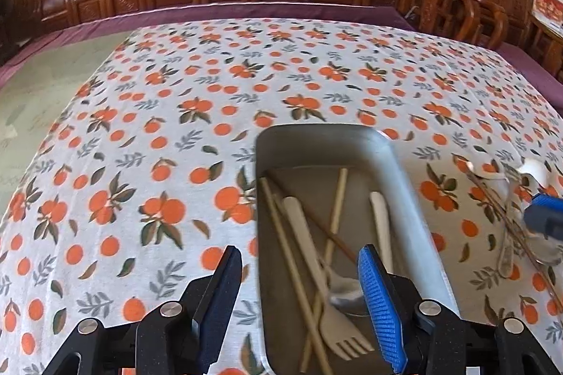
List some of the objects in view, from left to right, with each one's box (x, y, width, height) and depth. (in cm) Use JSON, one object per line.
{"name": "fork", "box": [283, 196, 91, 165], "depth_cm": 19.3}
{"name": "wooden chopstick", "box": [299, 168, 49, 205], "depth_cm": 26.2}

